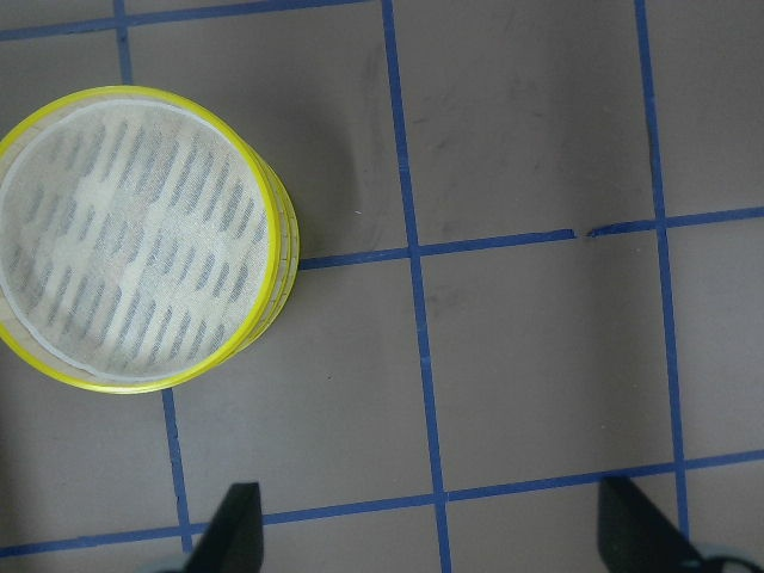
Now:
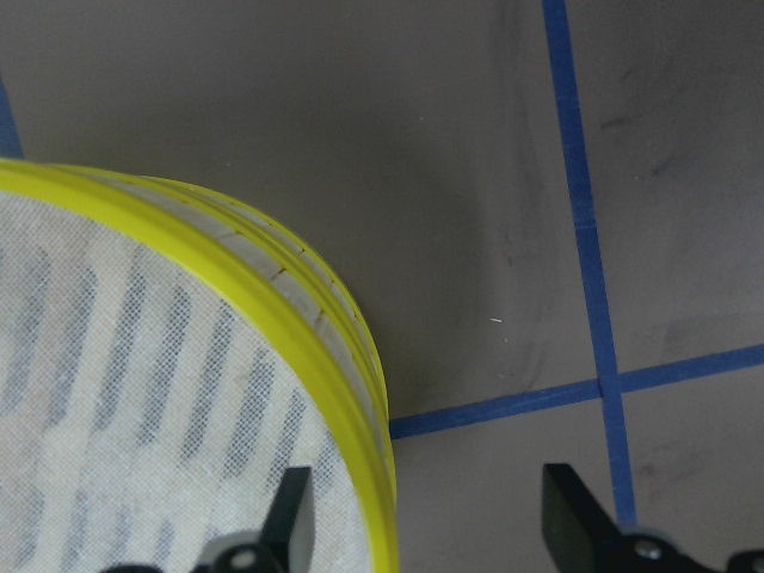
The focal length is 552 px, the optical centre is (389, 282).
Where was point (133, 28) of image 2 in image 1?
[197, 58]
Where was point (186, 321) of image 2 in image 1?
[211, 164]
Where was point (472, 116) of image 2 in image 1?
[352, 112]
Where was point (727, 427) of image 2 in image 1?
[475, 280]
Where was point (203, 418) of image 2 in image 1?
[213, 204]
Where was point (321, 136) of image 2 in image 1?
[280, 115]
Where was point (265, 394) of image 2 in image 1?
[239, 197]
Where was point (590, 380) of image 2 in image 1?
[404, 247]
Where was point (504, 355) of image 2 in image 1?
[361, 230]
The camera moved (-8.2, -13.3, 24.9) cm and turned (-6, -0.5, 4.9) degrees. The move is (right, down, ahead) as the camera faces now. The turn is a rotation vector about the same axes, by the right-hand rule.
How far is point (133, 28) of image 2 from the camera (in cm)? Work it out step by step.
Match in image 1: (197, 58)
Lens distortion: small
Without the rotation = (197, 58) rotated by (6, 0.5, -4.9) degrees = (171, 7)
Disparity in x = 171 - 133 = 38 px
Pixels from centre = 171 - 389 = -218 px
Depth = (focal length * move right - pixels from centre * move ahead) / disparity = (552 * (-8.2) - (-218) * 24.9) / 38 = (-4526.4 - (-5428.2)) / 38 = 901.8 / 38 = 23.7 cm
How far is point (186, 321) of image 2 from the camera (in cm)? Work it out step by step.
Match in image 1: (211, 164)
Lens distortion: small
Without the rotation = (211, 164) rotated by (6, 0.5, -4.9) degrees = (199, 118)
Disparity in y = 118 - 321 = -203 px
Pixels from centre = 118 - 282 = -164 px
Depth = (focal length * move down - pixels from centre * move ahead) / disparity = (552 * (-13.3) - (-164) * 24.9) / (-203) = (-7341.6 - (-4083.6)) / (-203) = -3258 / (-203) = 16.0 cm
